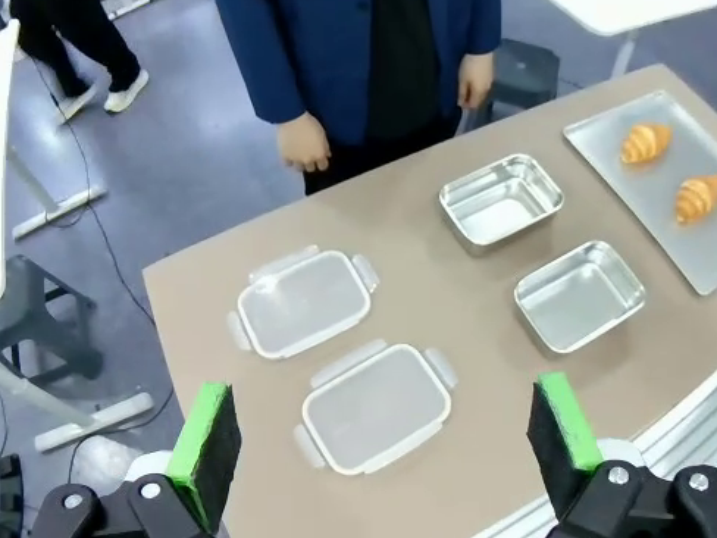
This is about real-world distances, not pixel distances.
Input: dist point <441, 212> to point <472, 18>?
Output: ~38.3 cm
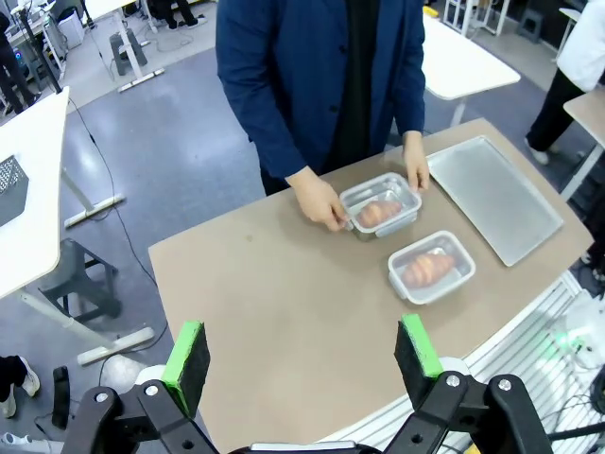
Input: dist point <495, 15> to point <213, 31>?
Output: ~386.5 cm
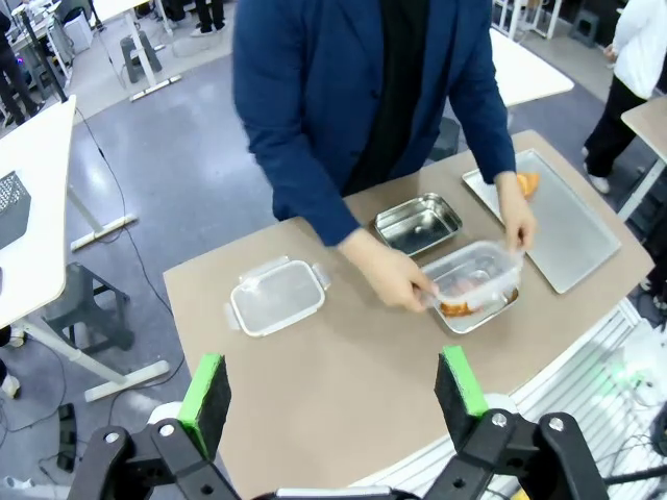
Input: dist point <67, 77> to point <146, 60>?
Output: ~169.6 cm
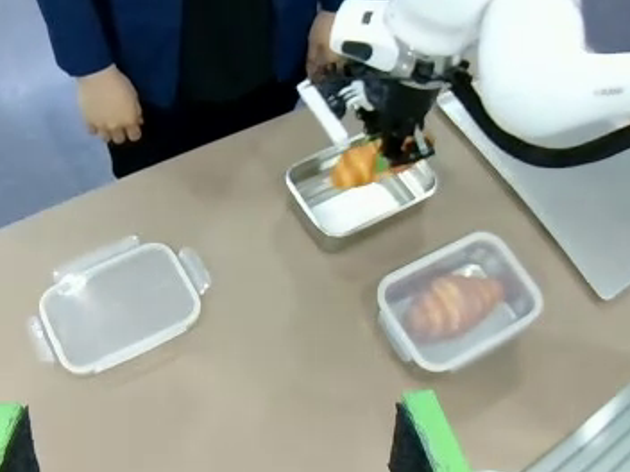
Input: dist point <201, 33> to point <124, 376>?
Output: ~46.6 cm
